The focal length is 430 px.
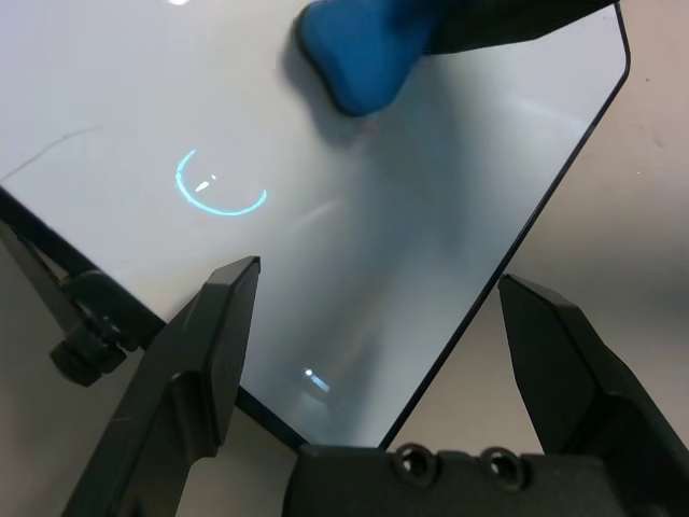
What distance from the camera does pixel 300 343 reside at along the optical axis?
147 millimetres

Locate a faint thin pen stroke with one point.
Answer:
(45, 149)

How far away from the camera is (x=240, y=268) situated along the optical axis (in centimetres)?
11.0

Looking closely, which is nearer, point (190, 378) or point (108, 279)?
point (190, 378)

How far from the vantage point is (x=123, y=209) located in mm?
112

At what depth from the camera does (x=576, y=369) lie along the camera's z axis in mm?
87

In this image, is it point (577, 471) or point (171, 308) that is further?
point (171, 308)

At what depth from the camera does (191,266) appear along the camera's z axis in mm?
122

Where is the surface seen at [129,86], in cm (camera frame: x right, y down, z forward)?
(-6.2, -5.0, 12.1)

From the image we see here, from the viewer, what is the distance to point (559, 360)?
9.4cm

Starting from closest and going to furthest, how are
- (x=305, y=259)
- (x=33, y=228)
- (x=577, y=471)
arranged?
1. (x=577, y=471)
2. (x=33, y=228)
3. (x=305, y=259)

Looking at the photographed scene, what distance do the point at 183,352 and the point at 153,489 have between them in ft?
0.075

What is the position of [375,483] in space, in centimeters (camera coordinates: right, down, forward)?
(0.4, 3.0, 5.8)

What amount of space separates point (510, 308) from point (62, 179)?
12.2 centimetres

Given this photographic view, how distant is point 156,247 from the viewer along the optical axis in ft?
0.384

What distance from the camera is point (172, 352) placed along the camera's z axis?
0.079m
